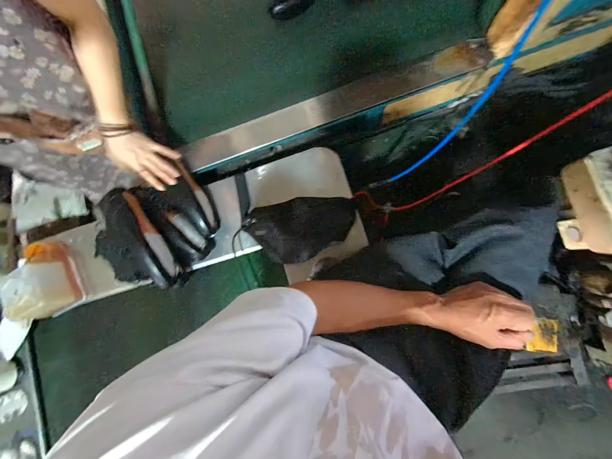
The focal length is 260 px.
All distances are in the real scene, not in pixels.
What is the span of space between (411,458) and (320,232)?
43.7cm

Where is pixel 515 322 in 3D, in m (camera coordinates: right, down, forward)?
(0.305, 0.136, 0.378)

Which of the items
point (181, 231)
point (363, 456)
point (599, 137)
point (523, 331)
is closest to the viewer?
point (363, 456)

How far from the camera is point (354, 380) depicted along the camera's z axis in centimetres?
34.6

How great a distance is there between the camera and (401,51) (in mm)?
794

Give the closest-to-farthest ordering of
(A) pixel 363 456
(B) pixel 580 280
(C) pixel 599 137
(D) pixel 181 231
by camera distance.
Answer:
(A) pixel 363 456, (D) pixel 181 231, (C) pixel 599 137, (B) pixel 580 280

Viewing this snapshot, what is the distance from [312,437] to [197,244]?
52.0 centimetres

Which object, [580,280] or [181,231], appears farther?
[580,280]

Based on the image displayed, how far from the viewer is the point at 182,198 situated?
63.0 cm

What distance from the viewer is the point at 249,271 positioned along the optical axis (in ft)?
2.23

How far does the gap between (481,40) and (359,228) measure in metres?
0.57

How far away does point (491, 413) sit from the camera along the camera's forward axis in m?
1.20

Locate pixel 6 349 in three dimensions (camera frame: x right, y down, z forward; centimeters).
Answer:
(-79.7, 31.9, 68.9)

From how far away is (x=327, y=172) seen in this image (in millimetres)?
674

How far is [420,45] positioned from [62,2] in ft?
2.75

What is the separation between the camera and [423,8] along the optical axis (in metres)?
0.71

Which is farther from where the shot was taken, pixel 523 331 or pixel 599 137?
pixel 599 137

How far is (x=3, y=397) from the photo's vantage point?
0.69 metres

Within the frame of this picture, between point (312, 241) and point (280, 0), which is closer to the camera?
point (312, 241)

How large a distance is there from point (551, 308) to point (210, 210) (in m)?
1.14

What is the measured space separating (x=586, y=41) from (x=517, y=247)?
1.996 feet

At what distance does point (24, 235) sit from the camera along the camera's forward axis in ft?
3.24

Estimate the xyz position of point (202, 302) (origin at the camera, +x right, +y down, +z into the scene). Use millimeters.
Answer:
(-259, 183, 650)
